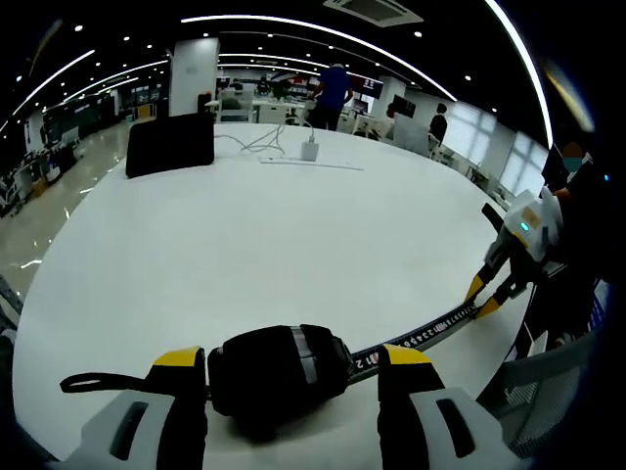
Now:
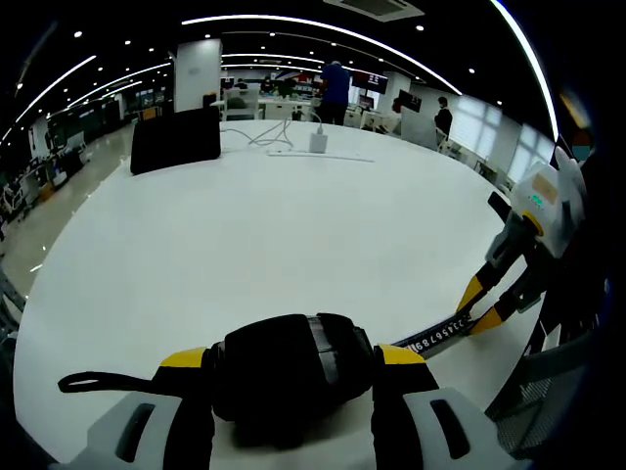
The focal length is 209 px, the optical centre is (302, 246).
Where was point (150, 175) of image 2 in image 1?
[145, 179]
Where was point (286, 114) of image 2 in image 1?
[279, 116]
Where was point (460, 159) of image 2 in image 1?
[452, 165]
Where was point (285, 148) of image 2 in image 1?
[277, 155]
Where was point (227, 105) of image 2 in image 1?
[222, 105]
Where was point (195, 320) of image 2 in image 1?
[191, 326]
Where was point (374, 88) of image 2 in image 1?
[368, 93]
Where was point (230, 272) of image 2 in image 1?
[223, 281]
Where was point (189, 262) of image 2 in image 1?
[184, 270]
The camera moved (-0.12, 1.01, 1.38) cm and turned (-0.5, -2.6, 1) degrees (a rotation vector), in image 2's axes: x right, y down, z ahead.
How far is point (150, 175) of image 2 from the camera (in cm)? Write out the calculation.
Match in image 1: (145, 179)
Lens distortion: too large to triangulate
Estimated depth ≈ 34.5 cm
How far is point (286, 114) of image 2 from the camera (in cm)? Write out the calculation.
Match in image 1: (279, 116)
Lens distortion: too large to triangulate
Estimated depth ≈ 270.4 cm
